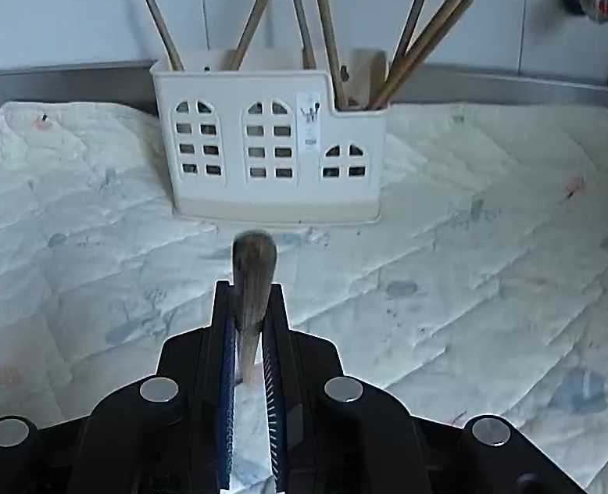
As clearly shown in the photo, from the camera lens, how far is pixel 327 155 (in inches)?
15.31

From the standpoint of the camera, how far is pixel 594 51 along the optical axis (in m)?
0.404

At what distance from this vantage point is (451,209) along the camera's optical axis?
1.456ft

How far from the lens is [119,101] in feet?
1.642

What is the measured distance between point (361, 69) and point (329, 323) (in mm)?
219

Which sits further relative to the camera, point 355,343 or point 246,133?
point 246,133

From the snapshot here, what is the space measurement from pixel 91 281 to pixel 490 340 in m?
0.307

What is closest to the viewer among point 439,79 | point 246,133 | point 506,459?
point 506,459

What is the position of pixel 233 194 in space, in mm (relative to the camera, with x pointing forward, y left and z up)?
(416, 62, 46)

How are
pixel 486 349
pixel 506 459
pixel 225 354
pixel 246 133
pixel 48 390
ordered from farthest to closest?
pixel 246 133 > pixel 486 349 > pixel 48 390 > pixel 225 354 > pixel 506 459

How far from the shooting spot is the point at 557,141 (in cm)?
43.6

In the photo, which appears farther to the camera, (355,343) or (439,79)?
(439,79)

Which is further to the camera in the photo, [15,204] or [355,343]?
[15,204]

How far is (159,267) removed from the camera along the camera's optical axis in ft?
1.249

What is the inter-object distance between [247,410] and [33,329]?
0.575 ft

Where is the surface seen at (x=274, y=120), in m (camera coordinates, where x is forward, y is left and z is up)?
(0.369, 0.022, 0.099)

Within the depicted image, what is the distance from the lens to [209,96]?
1.182ft

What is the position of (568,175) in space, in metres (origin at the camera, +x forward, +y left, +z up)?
(0.452, -0.283, 0.065)

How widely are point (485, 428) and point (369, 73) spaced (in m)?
0.372

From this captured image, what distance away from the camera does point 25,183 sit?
0.490 m

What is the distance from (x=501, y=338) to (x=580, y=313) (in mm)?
76

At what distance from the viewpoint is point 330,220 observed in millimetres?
427

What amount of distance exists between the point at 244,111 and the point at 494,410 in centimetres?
28.2
